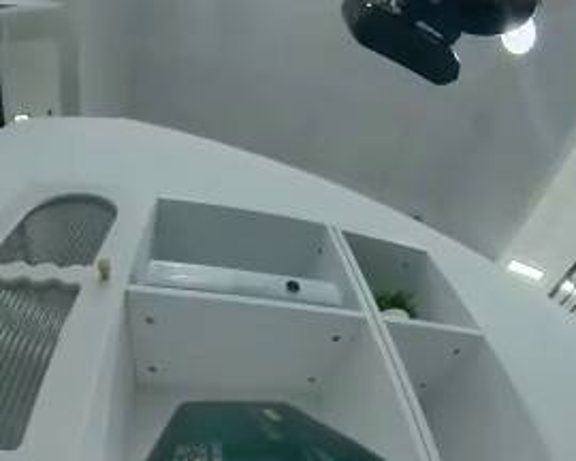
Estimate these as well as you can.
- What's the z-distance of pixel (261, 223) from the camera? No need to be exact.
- 76 cm
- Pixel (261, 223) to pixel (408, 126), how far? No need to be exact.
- 387 cm
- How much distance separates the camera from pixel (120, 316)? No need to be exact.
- 39 cm
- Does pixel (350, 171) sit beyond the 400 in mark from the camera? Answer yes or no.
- No
